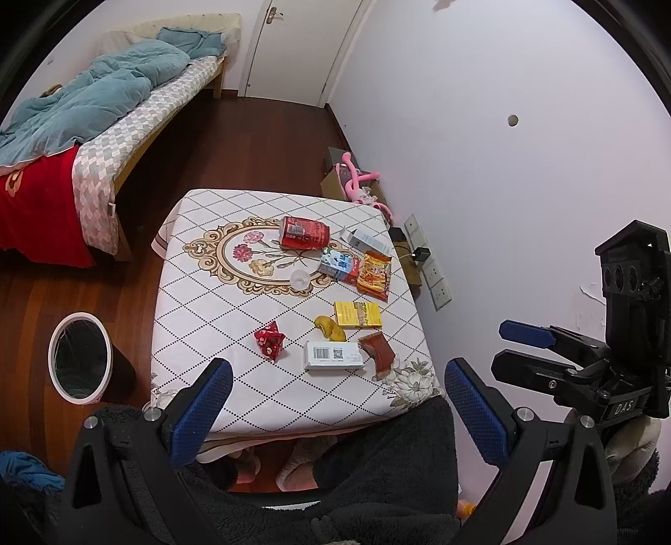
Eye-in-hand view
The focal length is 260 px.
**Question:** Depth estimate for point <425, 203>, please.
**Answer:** 100.0 cm.

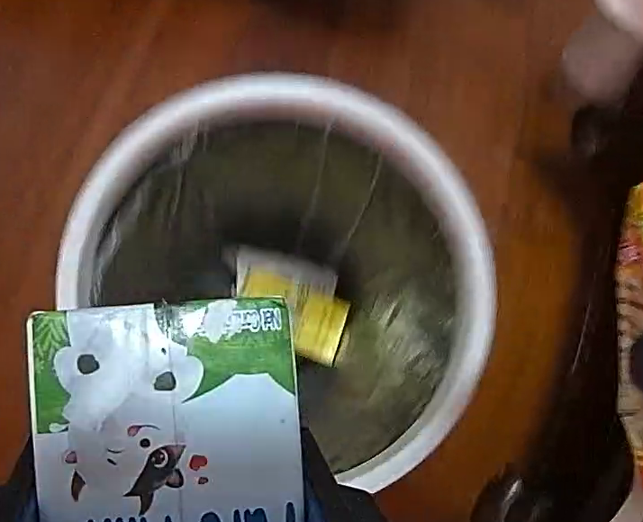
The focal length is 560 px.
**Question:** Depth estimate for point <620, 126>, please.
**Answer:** 59.1 cm.

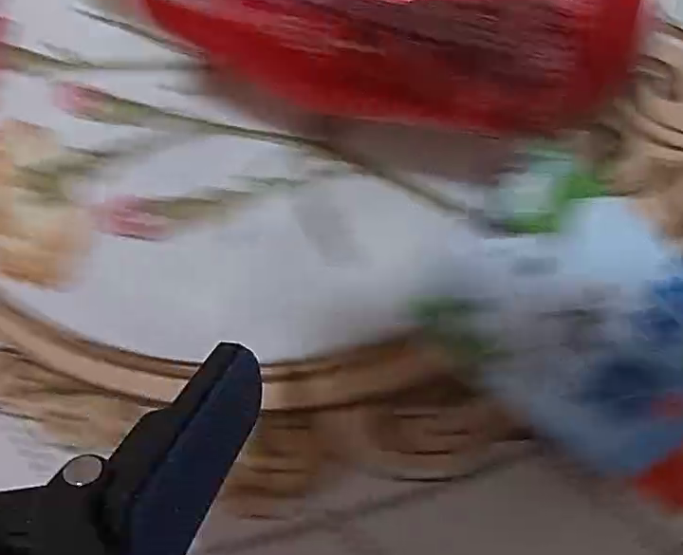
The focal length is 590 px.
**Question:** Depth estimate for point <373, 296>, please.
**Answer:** 14.6 cm.

